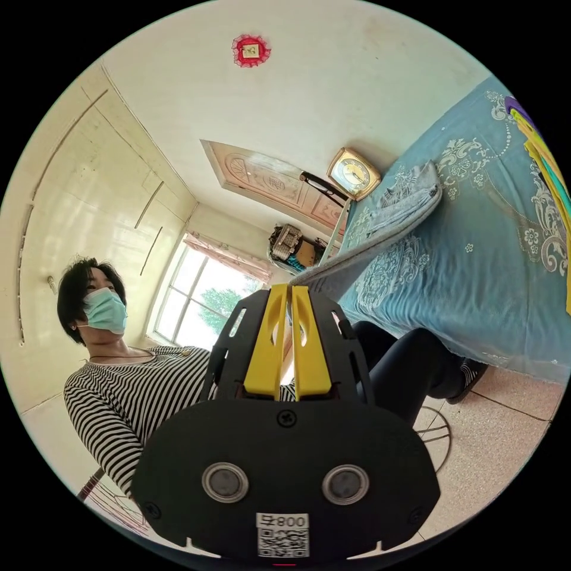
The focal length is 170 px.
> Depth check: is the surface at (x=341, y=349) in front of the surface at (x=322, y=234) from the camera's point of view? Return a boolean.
True
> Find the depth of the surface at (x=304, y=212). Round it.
2.2 metres
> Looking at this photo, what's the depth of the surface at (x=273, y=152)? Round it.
1.2 metres
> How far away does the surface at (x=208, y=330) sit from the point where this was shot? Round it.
3.5 metres
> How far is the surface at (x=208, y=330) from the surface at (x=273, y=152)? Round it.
3.5 metres
